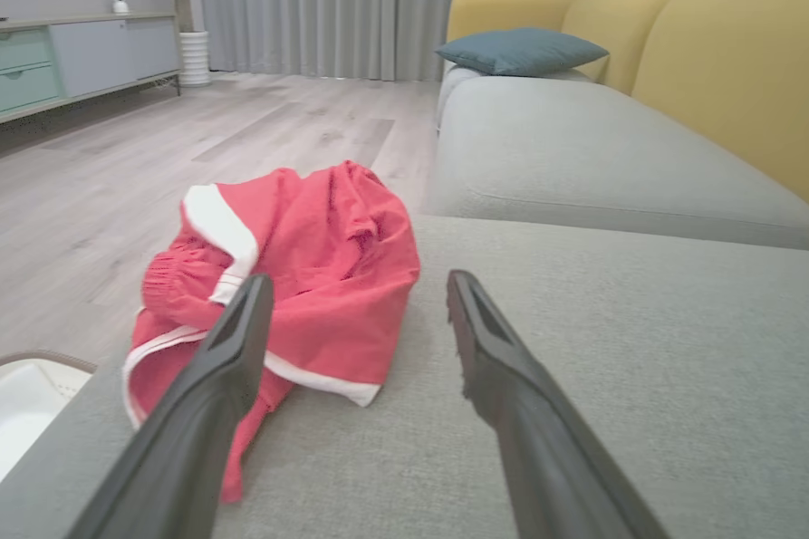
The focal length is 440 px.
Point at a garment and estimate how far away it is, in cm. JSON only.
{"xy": [312, 283], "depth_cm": 28.5}
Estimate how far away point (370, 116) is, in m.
2.54
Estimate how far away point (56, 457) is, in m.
0.25
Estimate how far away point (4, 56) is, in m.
1.74
